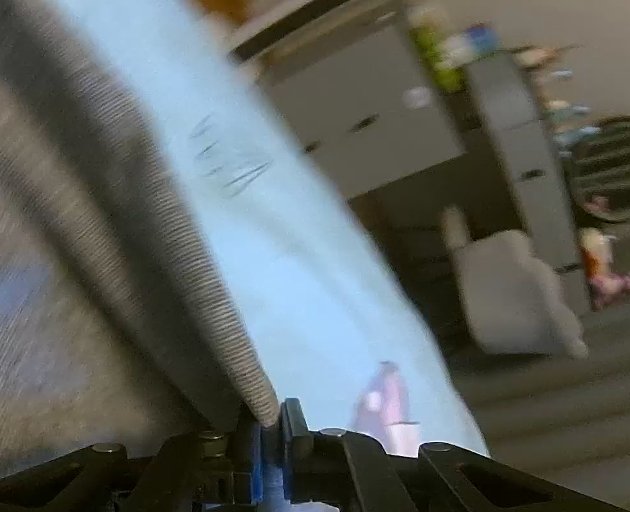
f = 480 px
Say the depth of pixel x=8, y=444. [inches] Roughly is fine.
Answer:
4 in
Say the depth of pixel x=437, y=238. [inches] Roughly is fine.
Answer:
58 in
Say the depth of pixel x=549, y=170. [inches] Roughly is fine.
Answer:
49 in
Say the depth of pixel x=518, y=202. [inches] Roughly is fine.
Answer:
52 in
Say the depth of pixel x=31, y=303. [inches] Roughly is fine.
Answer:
4 in
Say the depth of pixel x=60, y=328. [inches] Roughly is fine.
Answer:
5 in
